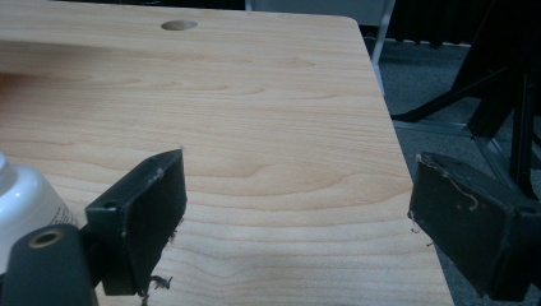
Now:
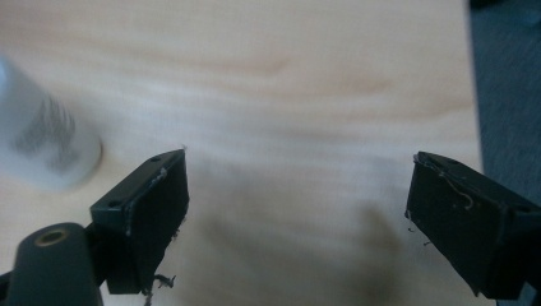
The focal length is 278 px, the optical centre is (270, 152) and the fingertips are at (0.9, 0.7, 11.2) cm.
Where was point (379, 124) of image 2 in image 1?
[341, 209]
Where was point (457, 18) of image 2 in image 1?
[387, 126]
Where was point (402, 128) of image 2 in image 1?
[360, 211]
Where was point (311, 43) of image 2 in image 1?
[279, 151]
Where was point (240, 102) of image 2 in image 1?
[223, 202]
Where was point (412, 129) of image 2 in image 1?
[369, 211]
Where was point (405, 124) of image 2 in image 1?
[362, 207]
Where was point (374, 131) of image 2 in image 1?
[338, 216]
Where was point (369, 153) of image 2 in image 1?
[336, 234]
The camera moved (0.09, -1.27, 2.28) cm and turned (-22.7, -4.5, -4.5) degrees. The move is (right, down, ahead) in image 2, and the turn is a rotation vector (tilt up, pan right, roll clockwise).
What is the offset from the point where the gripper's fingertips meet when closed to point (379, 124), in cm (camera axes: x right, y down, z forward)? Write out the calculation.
Same point in image 1: (341, 209)
Lens distortion: small
With the camera's turn undone = (341, 209) rotated by (22.7, 4.5, 4.5) degrees = (364, 104)
Shift in y = 104 - 124 = -20 px
Pixels from centre = 104 - 152 = -48 px
Depth = (focal length * move down - pixels from centre * move ahead) / shift = (278 * (-1.27) - (-48) * 2.28) / (-20) = (-353.06 - (-109.44)) / (-20) = -243.62 / (-20) = 12.2 cm
Right of the camera = (x - centre x) * depth / focal length = (379 - 270) * 12.2 / 278 = 4.8 cm
Down from the camera = (y - centre y) * depth / focal length = (124 - 152) * 12.2 / 278 = -1.2 cm
Offset = (right, down, depth) - fingertips = (4.8, -1.2, 12.2) - (0.9, 0.7, 11.2) = (3.9, -1.9, 1.0) cm
Would closing now pinch that exact spot? maybe
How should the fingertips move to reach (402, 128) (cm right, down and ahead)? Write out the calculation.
Same point in image 1: (360, 211)
Lens distortion: small
With the camera's turn undone = (360, 211) rotated by (22.7, 4.5, 4.5) degrees = (383, 108)
Shift in y = 108 - 128 = -20 px
Pixels from centre = 108 - 152 = -44 px
Depth = (focal length * move down - pixels from centre * move ahead) / shift = (278 * (-1.27) - (-44) * 2.28) / (-20) = (-353.06 - (-100.32)) / (-20) = -252.74 / (-20) = 12.6 cm
Right of the camera = (x - centre x) * depth / focal length = (402 - 270) * 12.6 / 278 = 6.0 cm
Down from the camera = (y - centre y) * depth / focal length = (128 - 152) * 12.6 / 278 = -1.1 cm
Offset = (right, down, depth) - fingertips = (6.0, -1.1, 12.6) - (0.9, 0.7, 11.2) = (5.1, -1.8, 1.4) cm
Would closing now pinch that exact spot? no
